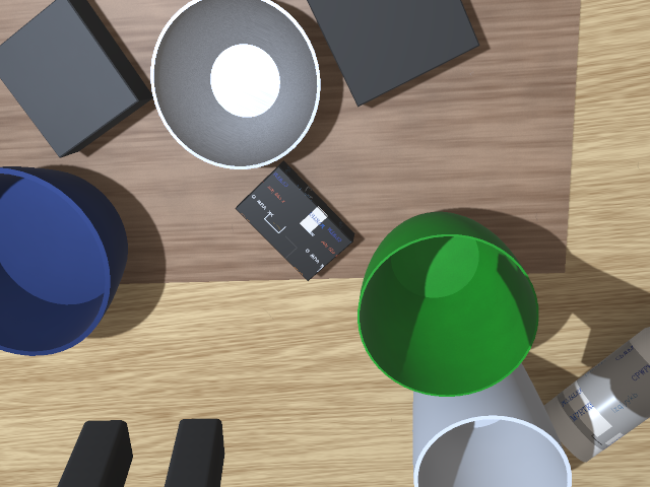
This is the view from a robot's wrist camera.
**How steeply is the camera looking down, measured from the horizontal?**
71°

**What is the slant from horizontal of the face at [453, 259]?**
0°

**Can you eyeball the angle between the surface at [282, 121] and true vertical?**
53°

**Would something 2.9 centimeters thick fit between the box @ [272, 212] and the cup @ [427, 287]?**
no

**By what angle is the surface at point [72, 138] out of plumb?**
89°

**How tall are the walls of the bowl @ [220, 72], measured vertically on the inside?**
2.8 centimeters

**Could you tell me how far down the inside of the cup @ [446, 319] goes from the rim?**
9.8 centimeters

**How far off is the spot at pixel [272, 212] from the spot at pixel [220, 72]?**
9.7 centimeters

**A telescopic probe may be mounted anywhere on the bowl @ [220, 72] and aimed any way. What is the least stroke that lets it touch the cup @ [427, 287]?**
7.9 centimeters

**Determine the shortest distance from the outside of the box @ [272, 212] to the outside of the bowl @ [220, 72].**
0.9 centimeters

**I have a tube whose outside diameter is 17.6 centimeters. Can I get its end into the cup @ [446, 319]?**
no

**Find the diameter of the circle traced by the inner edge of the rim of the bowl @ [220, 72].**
10.1 centimeters

